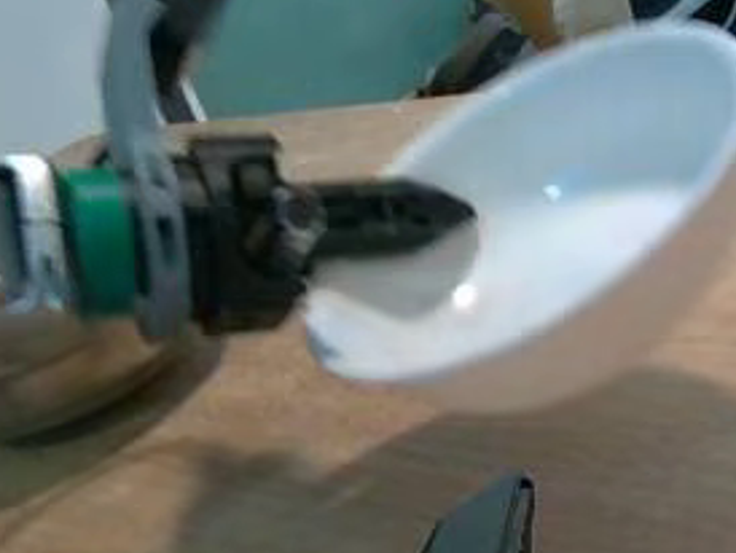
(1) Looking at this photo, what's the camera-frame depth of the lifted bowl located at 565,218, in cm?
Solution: 35.6 centimetres.
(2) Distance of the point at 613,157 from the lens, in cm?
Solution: 35.3 centimetres.
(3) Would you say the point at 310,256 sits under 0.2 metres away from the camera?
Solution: Nope.
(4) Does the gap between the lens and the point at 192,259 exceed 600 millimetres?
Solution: Nope.
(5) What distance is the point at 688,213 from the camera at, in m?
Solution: 0.247 metres.
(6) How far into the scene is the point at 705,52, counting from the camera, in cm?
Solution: 32.0 centimetres.
